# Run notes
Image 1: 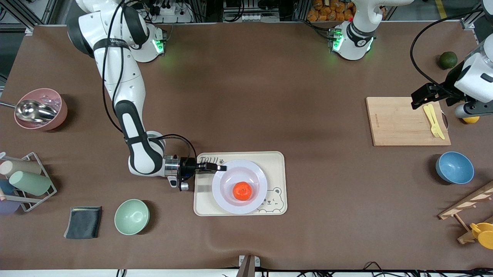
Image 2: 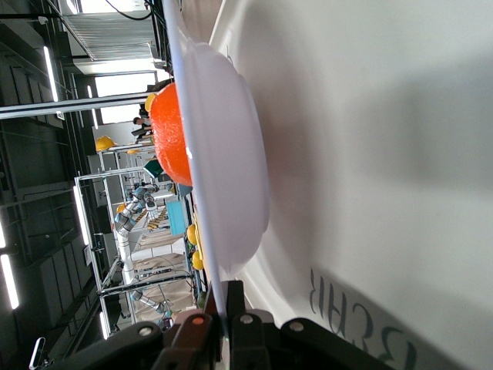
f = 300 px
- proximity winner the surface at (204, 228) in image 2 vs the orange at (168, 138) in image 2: surface at (204, 228) in image 2
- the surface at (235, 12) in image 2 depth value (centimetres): 22.5
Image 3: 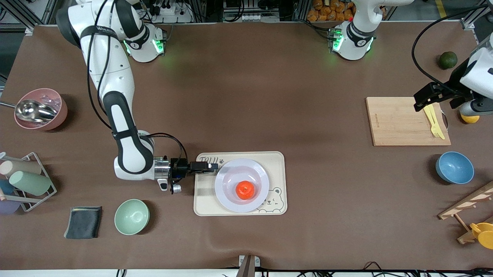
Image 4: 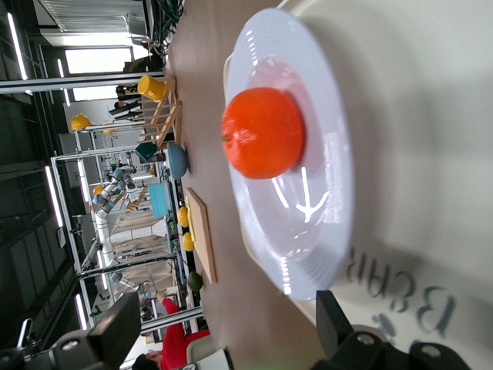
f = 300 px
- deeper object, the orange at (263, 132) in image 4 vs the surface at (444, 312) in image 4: orange at (263, 132) in image 4
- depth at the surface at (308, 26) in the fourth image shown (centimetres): 21.8
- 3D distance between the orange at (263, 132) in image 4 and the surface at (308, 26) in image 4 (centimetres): 8.5
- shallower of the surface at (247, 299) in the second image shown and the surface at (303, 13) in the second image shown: surface at (303, 13) in the second image shown
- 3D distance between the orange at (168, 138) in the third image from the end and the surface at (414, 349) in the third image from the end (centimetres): 14.8
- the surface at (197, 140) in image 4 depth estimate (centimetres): 78.5
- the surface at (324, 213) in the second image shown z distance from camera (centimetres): 14.6
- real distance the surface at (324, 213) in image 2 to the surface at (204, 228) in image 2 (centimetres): 6.2
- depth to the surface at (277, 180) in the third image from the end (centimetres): 20.3
